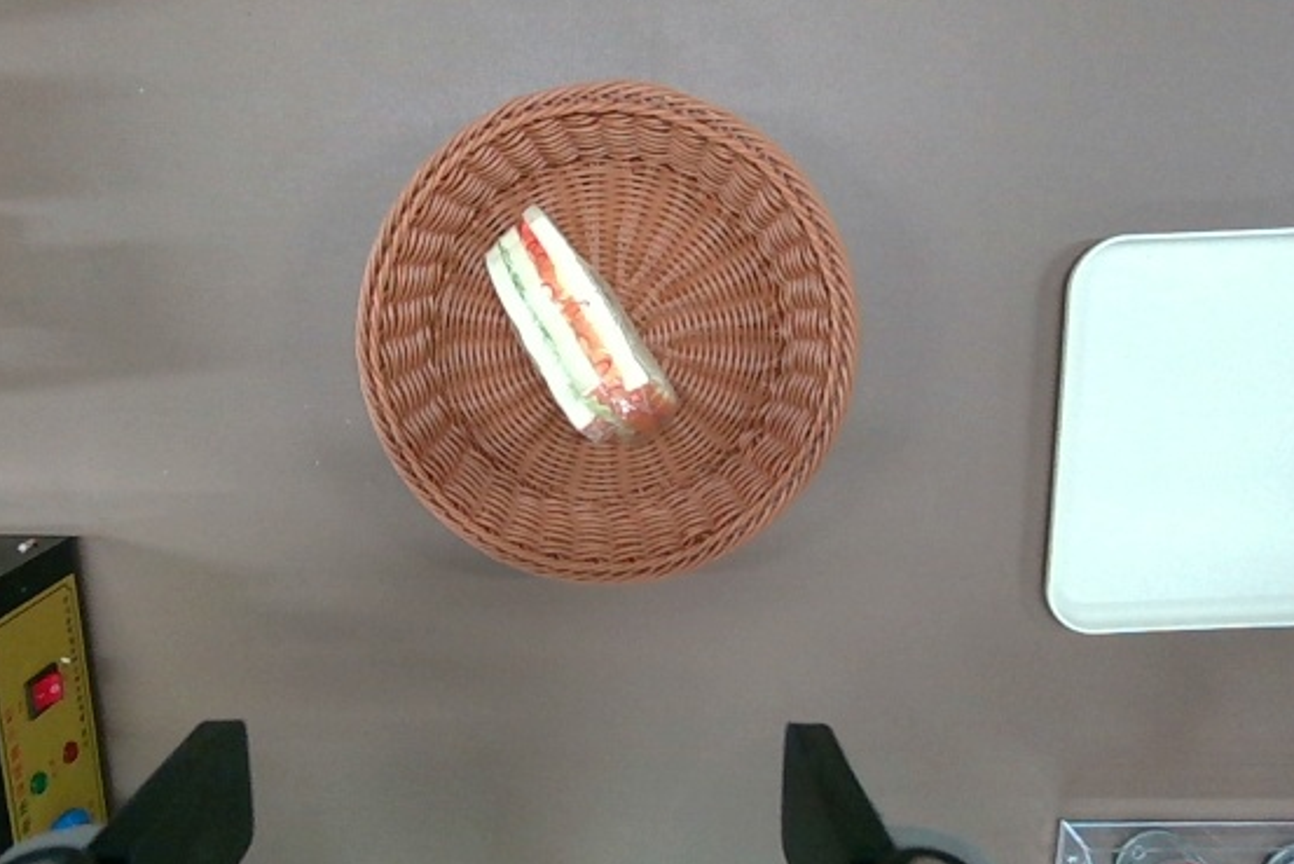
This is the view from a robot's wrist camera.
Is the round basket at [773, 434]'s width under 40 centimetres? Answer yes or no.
Yes
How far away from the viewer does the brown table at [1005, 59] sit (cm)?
~54.6 centimetres
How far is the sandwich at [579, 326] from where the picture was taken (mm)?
~484 millimetres
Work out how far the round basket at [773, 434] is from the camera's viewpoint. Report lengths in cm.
~56.6 centimetres
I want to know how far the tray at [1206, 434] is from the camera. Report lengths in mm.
~593 millimetres
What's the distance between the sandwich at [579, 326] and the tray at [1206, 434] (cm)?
~42.9 centimetres
